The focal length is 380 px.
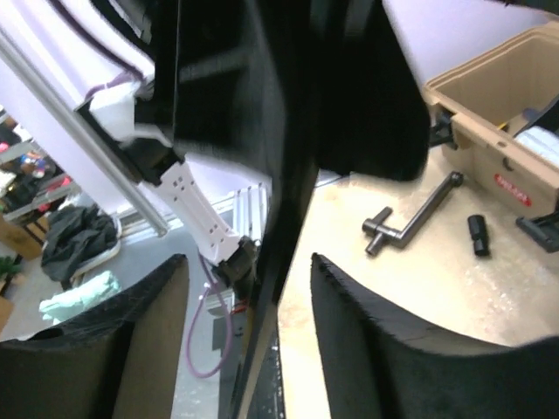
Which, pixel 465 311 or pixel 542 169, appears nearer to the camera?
pixel 542 169

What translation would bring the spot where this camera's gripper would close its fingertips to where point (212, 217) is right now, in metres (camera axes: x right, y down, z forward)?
(-0.094, -0.015, 0.447)

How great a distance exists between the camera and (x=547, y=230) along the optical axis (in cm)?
48.1

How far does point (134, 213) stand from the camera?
1101 millimetres

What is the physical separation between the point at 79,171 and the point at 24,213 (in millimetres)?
734

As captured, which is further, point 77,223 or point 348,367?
point 77,223

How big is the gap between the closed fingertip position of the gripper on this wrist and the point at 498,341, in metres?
0.525

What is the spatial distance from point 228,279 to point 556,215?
481 mm

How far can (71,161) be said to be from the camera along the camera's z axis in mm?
1007

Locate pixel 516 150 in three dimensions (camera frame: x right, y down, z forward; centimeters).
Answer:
(32.0, -8.0, 53.3)

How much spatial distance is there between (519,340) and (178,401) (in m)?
0.538

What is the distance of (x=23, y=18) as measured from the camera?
2.228 ft

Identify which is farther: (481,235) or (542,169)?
(481,235)

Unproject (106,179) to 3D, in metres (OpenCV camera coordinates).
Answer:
(-0.495, -0.086, 1.049)

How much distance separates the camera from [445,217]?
2.320 feet

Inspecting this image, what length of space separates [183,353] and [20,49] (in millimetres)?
654

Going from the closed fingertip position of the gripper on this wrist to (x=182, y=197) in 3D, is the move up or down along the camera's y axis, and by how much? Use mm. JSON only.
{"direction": "up", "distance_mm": 45}

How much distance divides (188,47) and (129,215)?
1.082m

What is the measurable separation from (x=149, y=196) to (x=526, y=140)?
0.813 metres

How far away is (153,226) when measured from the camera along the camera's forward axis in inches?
39.04

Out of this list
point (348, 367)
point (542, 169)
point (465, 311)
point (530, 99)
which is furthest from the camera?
point (530, 99)

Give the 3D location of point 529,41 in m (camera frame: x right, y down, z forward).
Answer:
(0.439, -0.296, 0.695)

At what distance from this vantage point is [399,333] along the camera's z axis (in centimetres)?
7.9

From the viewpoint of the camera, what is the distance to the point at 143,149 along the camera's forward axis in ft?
1.571

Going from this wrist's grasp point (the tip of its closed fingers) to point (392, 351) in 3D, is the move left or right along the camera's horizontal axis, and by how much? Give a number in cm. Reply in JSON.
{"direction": "right", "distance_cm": 3.1}

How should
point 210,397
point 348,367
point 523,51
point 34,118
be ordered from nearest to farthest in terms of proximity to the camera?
point 348,367, point 210,397, point 523,51, point 34,118

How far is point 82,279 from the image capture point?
3.056 ft
